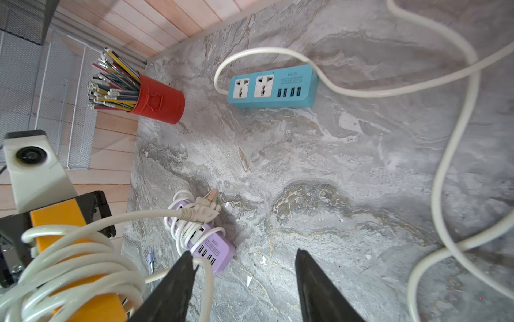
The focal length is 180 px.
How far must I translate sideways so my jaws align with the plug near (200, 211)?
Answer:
0.093 metres to the left, more or less.
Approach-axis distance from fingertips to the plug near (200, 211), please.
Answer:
I'd say 0.208 metres.
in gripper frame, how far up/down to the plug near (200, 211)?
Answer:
It's 0.155 metres down in the gripper's frame.
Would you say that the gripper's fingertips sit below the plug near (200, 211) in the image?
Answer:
Yes.
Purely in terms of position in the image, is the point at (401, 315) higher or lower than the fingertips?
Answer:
The point at (401, 315) is lower in the image.
